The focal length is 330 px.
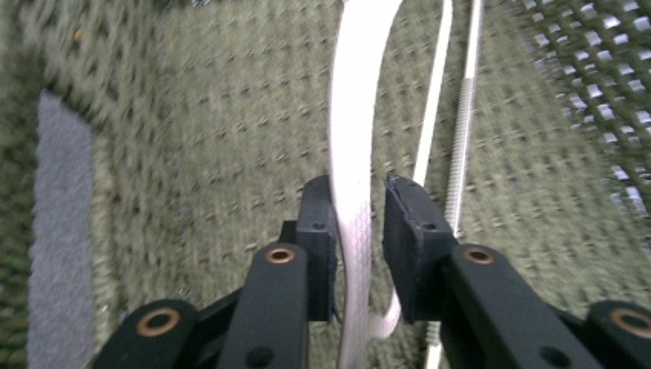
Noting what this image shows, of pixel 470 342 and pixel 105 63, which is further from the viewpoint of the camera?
pixel 105 63

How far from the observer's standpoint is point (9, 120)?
7.7 cm

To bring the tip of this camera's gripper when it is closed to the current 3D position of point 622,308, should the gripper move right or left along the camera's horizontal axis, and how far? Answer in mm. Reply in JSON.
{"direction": "right", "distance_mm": 43}

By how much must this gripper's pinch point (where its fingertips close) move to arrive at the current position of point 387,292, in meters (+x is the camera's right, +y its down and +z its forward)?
(0.022, 0.048, 0.059)

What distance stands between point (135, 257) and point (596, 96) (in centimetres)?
25.8

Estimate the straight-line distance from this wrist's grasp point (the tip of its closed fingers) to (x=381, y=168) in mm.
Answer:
88

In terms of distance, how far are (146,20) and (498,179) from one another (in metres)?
0.237

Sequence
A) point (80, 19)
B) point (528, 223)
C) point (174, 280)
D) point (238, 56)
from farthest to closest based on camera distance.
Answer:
1. point (238, 56)
2. point (528, 223)
3. point (174, 280)
4. point (80, 19)

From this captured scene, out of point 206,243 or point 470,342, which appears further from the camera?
point 206,243

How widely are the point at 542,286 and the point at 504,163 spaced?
0.234 ft

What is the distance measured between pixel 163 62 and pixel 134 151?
9.6cm

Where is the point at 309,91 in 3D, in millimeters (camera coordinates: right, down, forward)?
(-10, -59, 212)

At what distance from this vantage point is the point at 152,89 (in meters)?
0.192

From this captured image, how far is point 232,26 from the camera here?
0.747 ft

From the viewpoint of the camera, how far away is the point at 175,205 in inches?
7.29

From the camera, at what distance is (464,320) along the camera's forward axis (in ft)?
0.216

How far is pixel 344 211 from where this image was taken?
8.2cm

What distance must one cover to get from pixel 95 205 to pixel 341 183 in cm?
8.9

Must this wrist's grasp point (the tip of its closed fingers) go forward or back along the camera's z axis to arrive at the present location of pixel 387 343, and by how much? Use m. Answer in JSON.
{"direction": "forward", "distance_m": 0.050}

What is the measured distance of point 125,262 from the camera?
12.2cm

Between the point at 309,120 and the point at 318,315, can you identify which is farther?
the point at 309,120

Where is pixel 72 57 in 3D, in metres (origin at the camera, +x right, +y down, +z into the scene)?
(-0.085, -0.043, 0.111)

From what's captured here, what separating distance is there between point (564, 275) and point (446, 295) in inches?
5.81

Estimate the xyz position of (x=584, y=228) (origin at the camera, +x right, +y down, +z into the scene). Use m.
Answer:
(0.146, 0.025, 0.187)

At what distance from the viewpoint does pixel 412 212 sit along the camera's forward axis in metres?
0.082

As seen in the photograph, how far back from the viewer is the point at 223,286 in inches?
6.75

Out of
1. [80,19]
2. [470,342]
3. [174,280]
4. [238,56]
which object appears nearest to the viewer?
[470,342]
